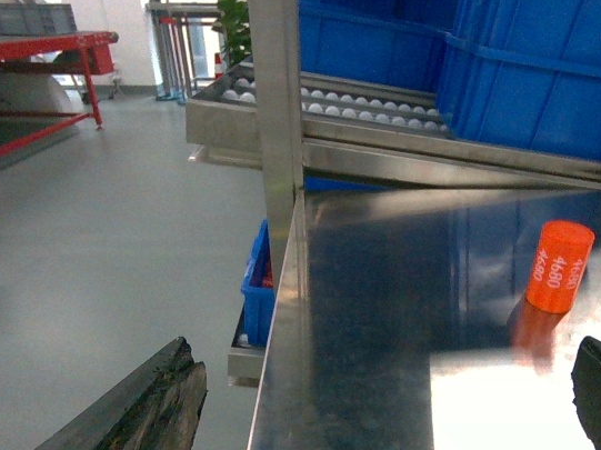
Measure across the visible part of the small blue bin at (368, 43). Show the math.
True size ≈ 15.8 cm
Opposite edges: (361, 81), (373, 17)
Size in the image = √((373 - 361)² + (81 - 17)²) = 65 px
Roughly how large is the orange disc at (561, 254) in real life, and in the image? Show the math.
True size ≈ 9.1 cm
Opposite edges: (543, 310), (572, 222)
Size in the image = √((572 - 543)² + (310 - 222)²) = 93 px
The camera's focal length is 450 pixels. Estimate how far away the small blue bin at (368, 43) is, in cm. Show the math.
Depth = focal length × true size / size in the image = 450 × 15.8 / 65 = 109.4 cm
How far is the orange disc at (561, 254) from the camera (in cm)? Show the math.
Depth = focal length × true size / size in the image = 450 × 9.1 / 93 = 44.0 cm
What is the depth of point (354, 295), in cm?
48.0
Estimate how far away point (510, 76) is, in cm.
75.3
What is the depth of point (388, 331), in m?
0.43
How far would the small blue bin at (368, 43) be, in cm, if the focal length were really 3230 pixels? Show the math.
Depth = focal length × true size / size in the image = 3230 × 15.8 / 65 = 785.1 cm
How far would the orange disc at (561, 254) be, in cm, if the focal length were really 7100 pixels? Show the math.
Depth = focal length × true size / size in the image = 7100 × 9.1 / 93 = 694.7 cm
